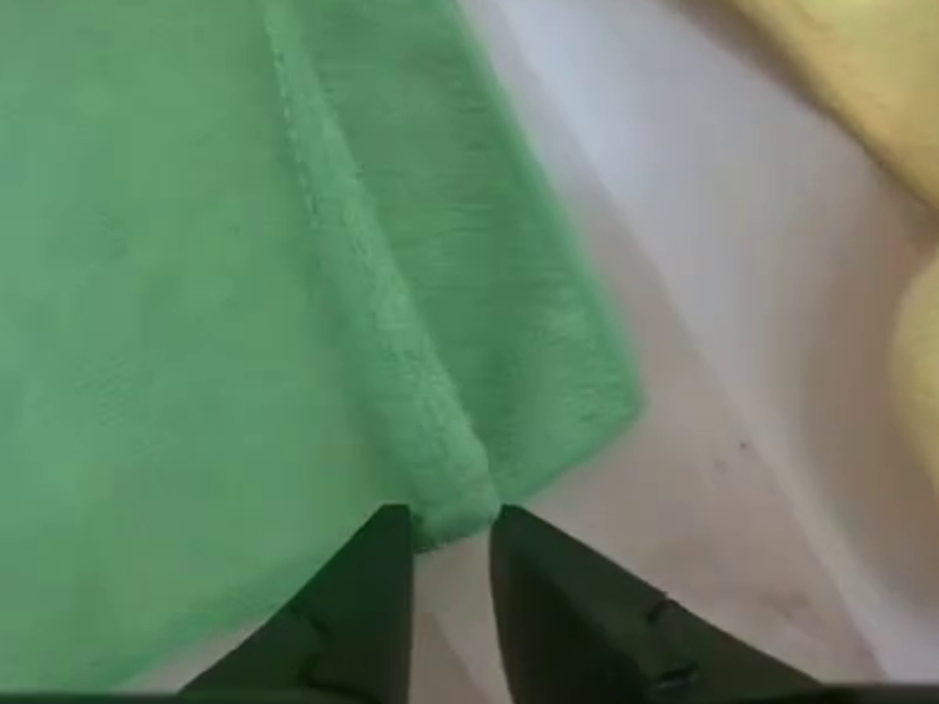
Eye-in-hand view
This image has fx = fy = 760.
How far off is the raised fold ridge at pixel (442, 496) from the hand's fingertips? It measures 32 mm.
